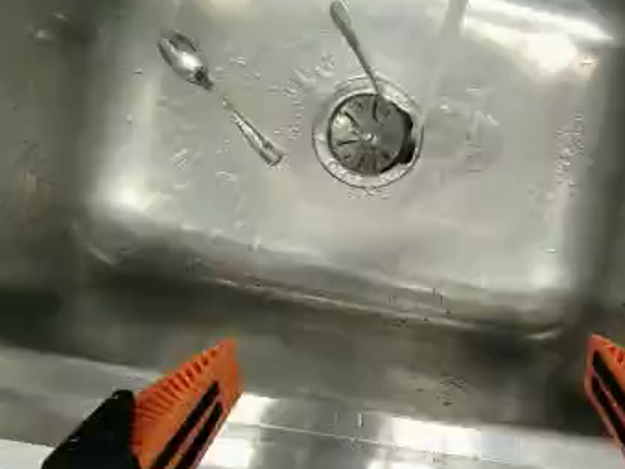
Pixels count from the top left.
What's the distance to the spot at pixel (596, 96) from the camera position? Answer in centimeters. 37.7 centimetres
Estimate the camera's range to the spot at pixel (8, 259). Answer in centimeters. 36.2 centimetres
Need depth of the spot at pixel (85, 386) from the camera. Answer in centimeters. 25.2 centimetres
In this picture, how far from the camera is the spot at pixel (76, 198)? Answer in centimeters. 43.7 centimetres
